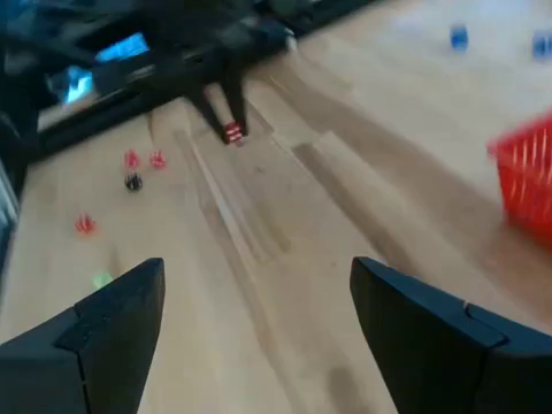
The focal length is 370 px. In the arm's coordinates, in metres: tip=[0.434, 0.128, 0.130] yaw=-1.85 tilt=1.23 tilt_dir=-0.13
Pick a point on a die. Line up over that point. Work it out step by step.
Die: at (232, 136)
Spot straight below the gripper: below the picture
Offset right in the picture ≈ -0.039 m
Offset up in the picture ≈ 0.212 m
Picture right, in the arm's axes = (cos(yaw), sin(yaw)) = (cos(-1.85), sin(-1.85)) = (-0.276, -0.961)
Picture up, in the arm's axes = (-sin(yaw), cos(yaw)) = (0.961, -0.276)
Move = offset right * picture right + offset up * picture up = -0.039 * (-0.276, -0.961) + 0.212 * (0.961, -0.276) = (0.214, -0.021) m
Goal = tip + move = (0.434, 0.128) + (0.214, -0.021) = (0.648, 0.107) m
Distance to move = sqrt(0.214^2 + (-0.021)^2) = 0.215 m
Already lined up (within 0.02 m)? 0.215 >= 0.02, so no
